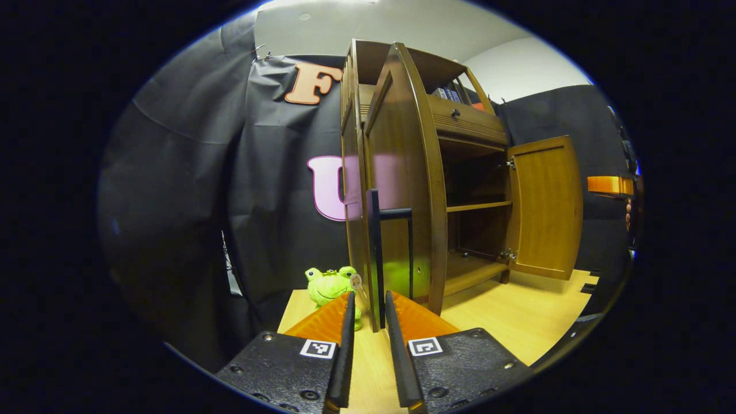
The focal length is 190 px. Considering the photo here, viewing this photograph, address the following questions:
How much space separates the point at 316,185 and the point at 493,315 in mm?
795

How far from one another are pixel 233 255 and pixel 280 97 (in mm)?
710

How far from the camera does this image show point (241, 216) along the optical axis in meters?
0.45

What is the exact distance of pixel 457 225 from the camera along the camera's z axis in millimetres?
840

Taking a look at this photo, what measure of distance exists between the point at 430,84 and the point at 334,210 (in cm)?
86.8

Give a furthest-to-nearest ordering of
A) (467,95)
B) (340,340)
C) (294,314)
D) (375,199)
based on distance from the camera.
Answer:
(467,95) > (294,314) > (375,199) > (340,340)

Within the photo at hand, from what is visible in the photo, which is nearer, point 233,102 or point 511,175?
point 233,102

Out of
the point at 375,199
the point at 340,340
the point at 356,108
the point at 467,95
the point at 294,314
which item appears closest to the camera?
the point at 340,340

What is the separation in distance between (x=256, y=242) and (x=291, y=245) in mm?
146

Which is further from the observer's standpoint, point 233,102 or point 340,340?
point 233,102

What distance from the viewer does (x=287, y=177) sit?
1.975 ft

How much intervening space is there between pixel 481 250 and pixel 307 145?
0.89m

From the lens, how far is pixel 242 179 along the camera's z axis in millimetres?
456

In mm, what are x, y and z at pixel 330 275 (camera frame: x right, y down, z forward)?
(-95, 193, 444)

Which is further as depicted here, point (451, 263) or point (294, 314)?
point (451, 263)

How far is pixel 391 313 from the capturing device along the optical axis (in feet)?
0.32

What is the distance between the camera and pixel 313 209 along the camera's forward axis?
65.4 cm

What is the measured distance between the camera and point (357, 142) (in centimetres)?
36.8

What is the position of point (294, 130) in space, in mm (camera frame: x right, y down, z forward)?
(-279, -352, 611)

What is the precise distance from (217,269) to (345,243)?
0.48m

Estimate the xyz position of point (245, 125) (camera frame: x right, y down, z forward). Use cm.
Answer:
(-40.7, -32.2, 45.3)

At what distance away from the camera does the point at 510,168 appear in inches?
18.88

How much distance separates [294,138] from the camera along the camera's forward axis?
2.010 feet
